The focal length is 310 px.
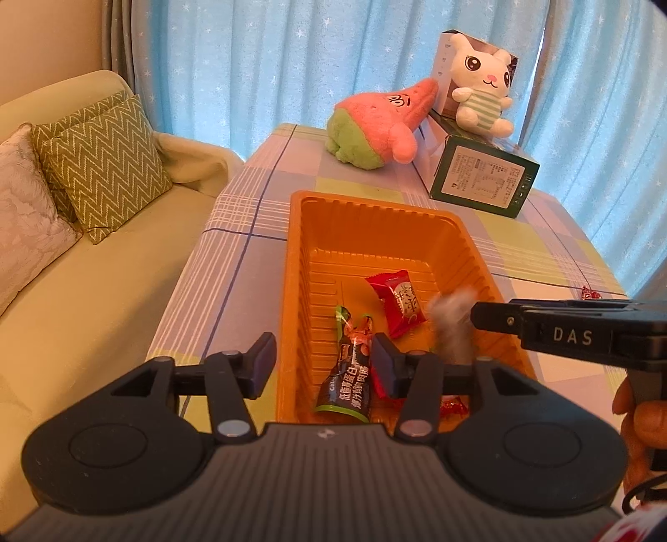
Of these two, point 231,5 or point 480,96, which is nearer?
point 480,96

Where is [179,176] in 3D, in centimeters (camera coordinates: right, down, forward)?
(-52.9, -31.7, 100.9)

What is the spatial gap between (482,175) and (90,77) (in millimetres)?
1292

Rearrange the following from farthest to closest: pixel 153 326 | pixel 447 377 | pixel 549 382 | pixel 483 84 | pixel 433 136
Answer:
pixel 153 326 > pixel 433 136 > pixel 483 84 > pixel 549 382 > pixel 447 377

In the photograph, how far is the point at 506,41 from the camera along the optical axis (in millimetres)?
520

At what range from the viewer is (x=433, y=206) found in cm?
51.3

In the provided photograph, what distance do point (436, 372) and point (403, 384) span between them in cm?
1.3

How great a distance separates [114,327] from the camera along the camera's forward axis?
23.99 inches

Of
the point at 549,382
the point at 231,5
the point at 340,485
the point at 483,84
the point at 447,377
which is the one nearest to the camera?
the point at 340,485

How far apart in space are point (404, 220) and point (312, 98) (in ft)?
2.11

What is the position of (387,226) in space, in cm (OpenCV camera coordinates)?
(7.5, -4.5, 37.1)

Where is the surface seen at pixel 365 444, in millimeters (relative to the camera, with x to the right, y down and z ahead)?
(8, 37, 56)

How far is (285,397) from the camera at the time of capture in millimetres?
180

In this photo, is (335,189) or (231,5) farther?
(231,5)

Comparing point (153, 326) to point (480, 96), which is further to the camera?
point (153, 326)

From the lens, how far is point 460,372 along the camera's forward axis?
89 millimetres

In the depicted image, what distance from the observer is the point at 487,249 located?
0.45 m

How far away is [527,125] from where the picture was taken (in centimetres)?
63.5

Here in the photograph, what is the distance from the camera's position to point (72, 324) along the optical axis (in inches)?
22.21

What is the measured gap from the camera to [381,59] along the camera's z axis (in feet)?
2.40

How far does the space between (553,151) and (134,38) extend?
153.5 centimetres

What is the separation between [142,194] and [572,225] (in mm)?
1260

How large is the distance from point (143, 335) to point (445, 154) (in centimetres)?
75.0
